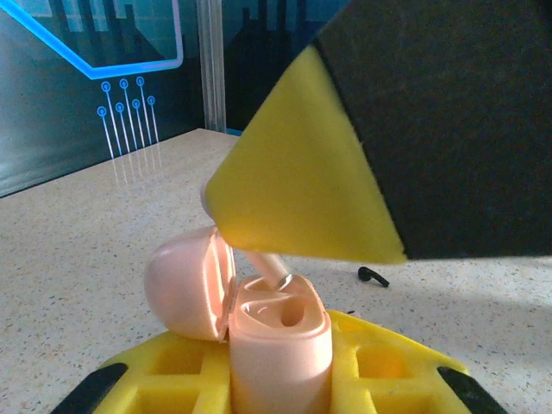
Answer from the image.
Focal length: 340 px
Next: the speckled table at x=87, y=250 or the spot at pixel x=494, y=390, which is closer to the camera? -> spot at pixel x=494, y=390
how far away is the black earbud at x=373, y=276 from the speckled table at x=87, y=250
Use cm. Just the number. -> 31.2
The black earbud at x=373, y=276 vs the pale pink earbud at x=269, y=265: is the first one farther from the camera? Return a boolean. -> true
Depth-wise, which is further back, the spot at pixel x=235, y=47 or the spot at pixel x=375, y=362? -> spot at pixel x=235, y=47
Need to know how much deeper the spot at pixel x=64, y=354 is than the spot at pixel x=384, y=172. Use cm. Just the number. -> 20.9
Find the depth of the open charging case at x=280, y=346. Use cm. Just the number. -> 5.6
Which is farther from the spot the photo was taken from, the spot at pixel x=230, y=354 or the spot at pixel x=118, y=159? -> spot at pixel x=118, y=159
